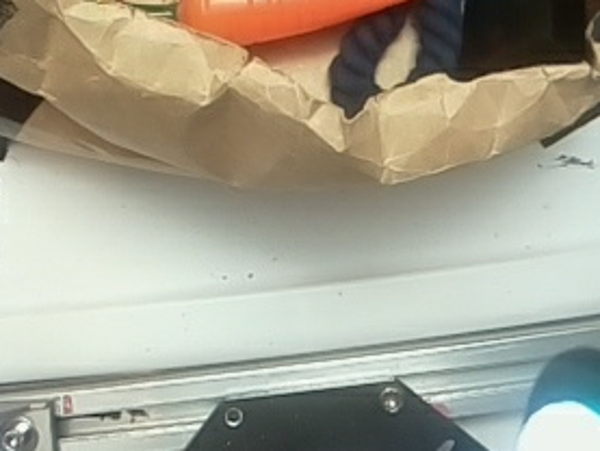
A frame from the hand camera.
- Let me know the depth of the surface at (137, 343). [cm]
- 28.7 centimetres
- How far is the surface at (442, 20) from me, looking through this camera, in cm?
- 27.8 centimetres
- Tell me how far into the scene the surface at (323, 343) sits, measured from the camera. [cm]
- 29.1 centimetres
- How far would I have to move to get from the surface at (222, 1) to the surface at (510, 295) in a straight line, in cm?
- 16.3 centimetres
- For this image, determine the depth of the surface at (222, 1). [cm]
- 26.5 centimetres
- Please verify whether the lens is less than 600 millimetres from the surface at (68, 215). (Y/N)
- Y
